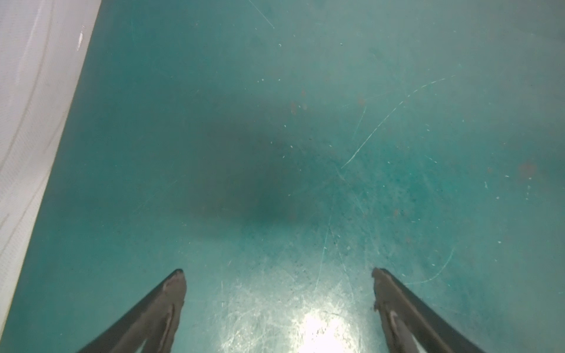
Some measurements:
The surface at [129, 333] is at a depth of 6.1 cm.
The camera's distance to the surface at [47, 125] is greater than its distance to the surface at [153, 301] by 9.0 cm.
The straight-line distance between the surface at [129, 333] and the surface at [124, 79] is 18.8 cm.
The camera is separated from the surface at [274, 271] by 15.8 cm.
The surface at [423, 168] has a depth from the camera of 17.4 cm.
